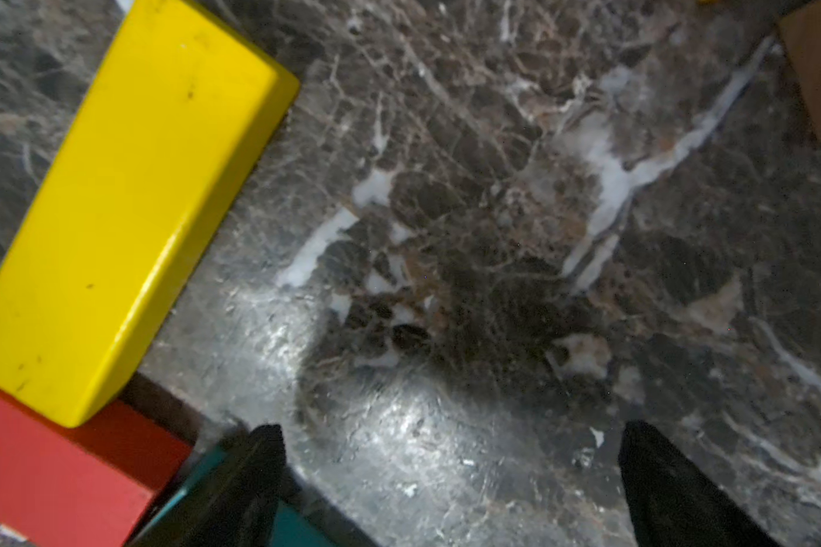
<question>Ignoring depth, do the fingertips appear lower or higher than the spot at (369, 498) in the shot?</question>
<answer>Higher.</answer>
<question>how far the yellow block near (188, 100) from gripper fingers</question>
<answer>90 millimeters.</answer>
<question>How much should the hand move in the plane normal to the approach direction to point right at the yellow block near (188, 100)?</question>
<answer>51 millimeters left / 73 millimeters up.</answer>
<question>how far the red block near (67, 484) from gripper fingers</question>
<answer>89 millimeters.</answer>
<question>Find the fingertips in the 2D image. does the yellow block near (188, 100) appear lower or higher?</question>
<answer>Higher.</answer>
